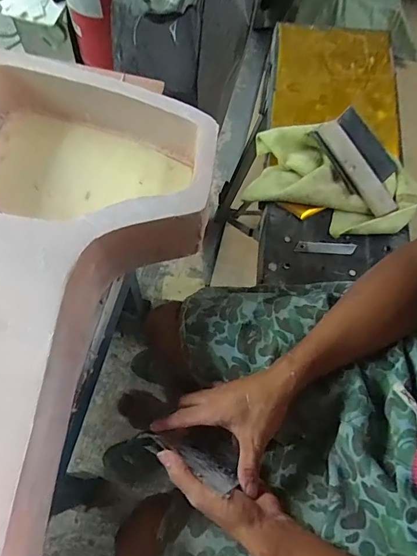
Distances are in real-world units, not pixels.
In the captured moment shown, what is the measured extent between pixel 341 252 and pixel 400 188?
151 millimetres

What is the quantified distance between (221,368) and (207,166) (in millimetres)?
265

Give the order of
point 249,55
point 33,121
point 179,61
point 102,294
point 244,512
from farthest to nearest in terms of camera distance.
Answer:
point 249,55 > point 179,61 > point 33,121 > point 102,294 > point 244,512

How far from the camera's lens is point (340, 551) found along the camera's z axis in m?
0.418

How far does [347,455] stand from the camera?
467 mm

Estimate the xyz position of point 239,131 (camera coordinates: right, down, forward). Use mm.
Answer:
(116, -563, 1597)

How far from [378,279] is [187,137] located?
12.74 inches

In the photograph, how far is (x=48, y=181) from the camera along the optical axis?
1.987ft

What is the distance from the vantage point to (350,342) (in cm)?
47.4

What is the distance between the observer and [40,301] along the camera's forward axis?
44.1 cm

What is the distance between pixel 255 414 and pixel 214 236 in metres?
1.052

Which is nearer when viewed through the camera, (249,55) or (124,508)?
(124,508)

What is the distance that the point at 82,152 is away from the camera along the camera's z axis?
24.91 inches

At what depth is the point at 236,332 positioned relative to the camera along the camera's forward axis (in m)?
0.543

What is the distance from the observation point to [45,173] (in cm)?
61.4

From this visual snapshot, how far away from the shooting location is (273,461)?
20.38 inches

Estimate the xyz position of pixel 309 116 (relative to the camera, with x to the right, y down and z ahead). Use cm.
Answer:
(19.7, -31.9, 82.7)

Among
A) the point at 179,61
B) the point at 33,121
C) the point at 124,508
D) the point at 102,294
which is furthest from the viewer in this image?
the point at 124,508

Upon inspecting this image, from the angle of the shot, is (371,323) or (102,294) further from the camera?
(102,294)

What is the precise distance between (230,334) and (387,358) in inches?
7.59

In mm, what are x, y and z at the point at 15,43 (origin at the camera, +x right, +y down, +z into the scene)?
(-854, -1037, 1803)

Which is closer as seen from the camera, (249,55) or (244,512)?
(244,512)

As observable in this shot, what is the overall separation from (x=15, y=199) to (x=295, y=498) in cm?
53.7
